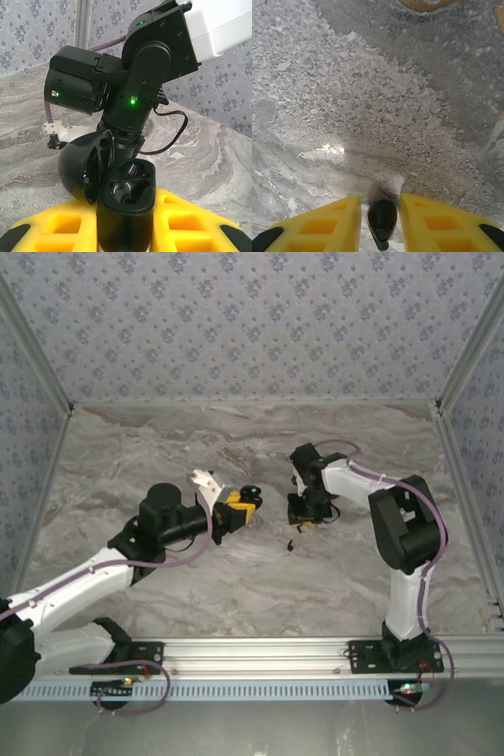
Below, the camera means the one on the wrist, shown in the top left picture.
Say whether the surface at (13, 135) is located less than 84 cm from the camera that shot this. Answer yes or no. Yes
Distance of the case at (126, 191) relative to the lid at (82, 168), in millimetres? Measured point to point, the lid at (82, 168) and the case at (126, 191) are 23 mm apart.
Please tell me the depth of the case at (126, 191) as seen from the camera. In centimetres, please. Seen from the camera, the case at (126, 191) lies at a depth of 8.0 cm.
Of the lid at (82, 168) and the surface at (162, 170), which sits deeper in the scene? Of the lid at (82, 168) and the surface at (162, 170), the camera is farther from the surface at (162, 170).
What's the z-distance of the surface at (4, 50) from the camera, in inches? Looking through the camera, the surface at (4, 50) is about 22.3 in away.
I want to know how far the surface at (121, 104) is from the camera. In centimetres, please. From the viewpoint of this photo, the surface at (121, 104) is 23.6 cm away.
